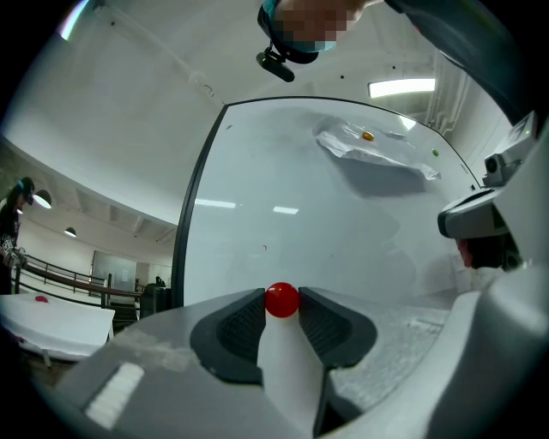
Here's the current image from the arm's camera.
Ranking the small red magnet @ (281, 299) and the spot at (314, 153) by distance from the camera, which comes out farther?
The spot at (314, 153)

What is the depth value of the spot at (296, 197)?
Around 6.8 in

What is the distance between the camera and the spot at (184, 207)?
Around 6.7 in

Work out how far the small red magnet @ (281, 299) is from the spot at (344, 240).
Around 3.9 in

